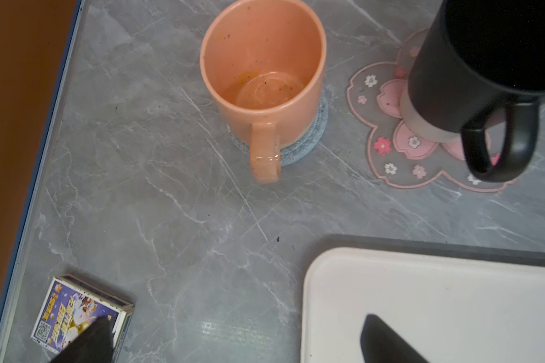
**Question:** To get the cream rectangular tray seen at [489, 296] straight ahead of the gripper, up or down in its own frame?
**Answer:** down

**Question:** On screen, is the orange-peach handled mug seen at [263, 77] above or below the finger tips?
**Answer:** Above.

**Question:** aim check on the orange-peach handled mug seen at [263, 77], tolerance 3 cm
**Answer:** Nope.

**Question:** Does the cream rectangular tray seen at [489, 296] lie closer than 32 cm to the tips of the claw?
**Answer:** Yep.

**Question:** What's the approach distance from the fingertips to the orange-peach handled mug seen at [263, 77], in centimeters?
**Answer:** 23.0

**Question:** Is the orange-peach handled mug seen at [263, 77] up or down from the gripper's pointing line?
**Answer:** up

